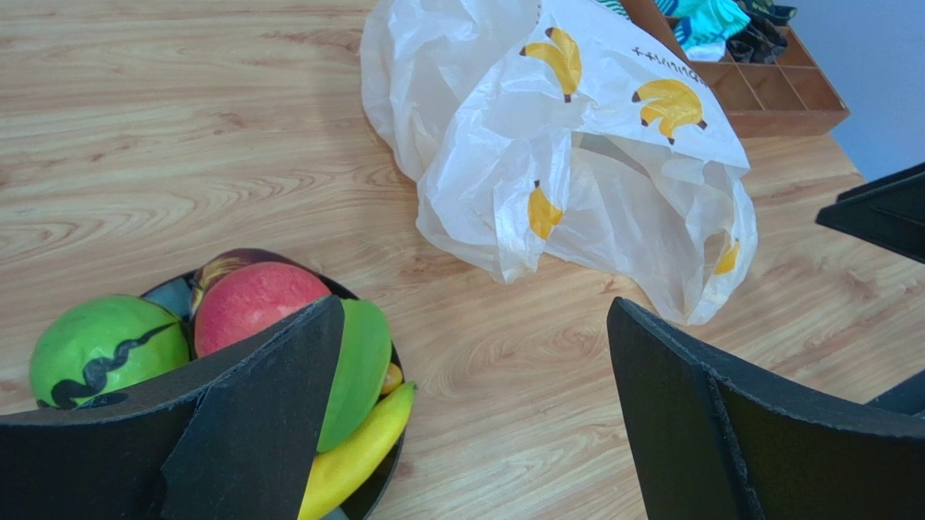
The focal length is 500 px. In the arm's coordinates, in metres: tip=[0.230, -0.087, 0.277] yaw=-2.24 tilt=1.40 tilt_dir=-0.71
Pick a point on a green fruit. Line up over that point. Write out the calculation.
Green fruit: at (114, 342)
Going straight down, the gripper lands at: (389, 433)
Gap right in the image ≈ -0.162 m
Gap up in the image ≈ 0.031 m
Image right, in the arm's axes = (cos(yaw), sin(yaw)) = (cos(-2.24), sin(-2.24)) = (-0.620, -0.784)
Image up, in the arm's axes = (-sin(yaw), cos(yaw)) = (0.784, -0.620)
Move = gap right × image right + gap up × image up = -0.162 × (-0.620, -0.784) + 0.031 × (0.784, -0.620) = (0.125, 0.108) m
Target = tip + move = (0.230, -0.087) + (0.125, 0.108) = (0.355, 0.021) m
Distance to move = √(0.125² + 0.108²) = 0.165 m
Lined up already (within 0.02 m)? 0.165 ≥ 0.02, so no
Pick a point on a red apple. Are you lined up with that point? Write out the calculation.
Red apple: at (267, 289)
Going straight down, the gripper lands at: (389, 433)
Gap right in the image ≈ -0.081 m
Gap up in the image ≈ 0.054 m
Image right, in the arm's axes = (cos(yaw), sin(yaw)) = (cos(-2.24), sin(-2.24)) = (-0.620, -0.784)
Image up, in the arm's axes = (-sin(yaw), cos(yaw)) = (0.784, -0.620)
Move = gap right × image right + gap up × image up = -0.081 × (-0.620, -0.784) + 0.054 × (0.784, -0.620) = (0.093, 0.030) m
Target = tip + move = (0.230, -0.087) + (0.093, 0.030) = (0.323, -0.057) m
Distance to move = √(0.093² + 0.030²) = 0.098 m
Lined up (within 0.02 m)? 0.098 ≥ 0.02, so no
